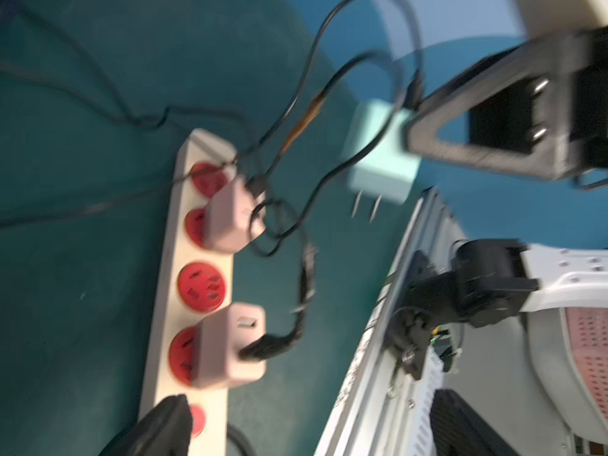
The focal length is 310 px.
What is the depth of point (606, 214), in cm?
54.9
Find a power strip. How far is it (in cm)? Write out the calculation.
Pixel: (194, 291)
Edges: (156, 299), (230, 302)
Size in pixels = sqrt((230 - 156)^2 + (302 - 299)^2) = 74 px
Actual size ≈ 5.0 cm
Depth = focal length * actual size / size in pixels = 310 * 5.0 / 74 = 20.9 cm
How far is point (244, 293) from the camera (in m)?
0.274
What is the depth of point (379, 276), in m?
0.415
